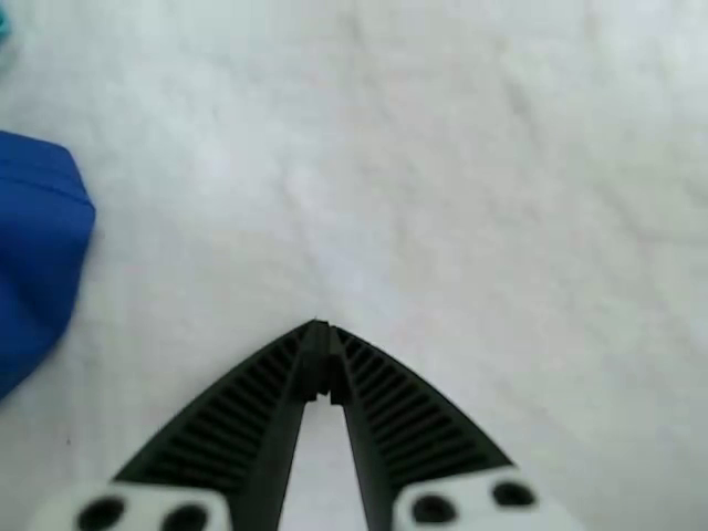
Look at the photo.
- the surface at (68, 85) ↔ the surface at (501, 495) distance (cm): 12.4
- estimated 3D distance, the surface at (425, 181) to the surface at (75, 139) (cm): 8.3
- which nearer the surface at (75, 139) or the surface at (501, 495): surface at (501, 495)
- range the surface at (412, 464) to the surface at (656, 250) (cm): 7.9
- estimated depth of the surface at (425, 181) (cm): 11.7
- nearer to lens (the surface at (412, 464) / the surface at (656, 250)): surface at (412, 464)
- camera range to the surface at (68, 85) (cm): 11.6
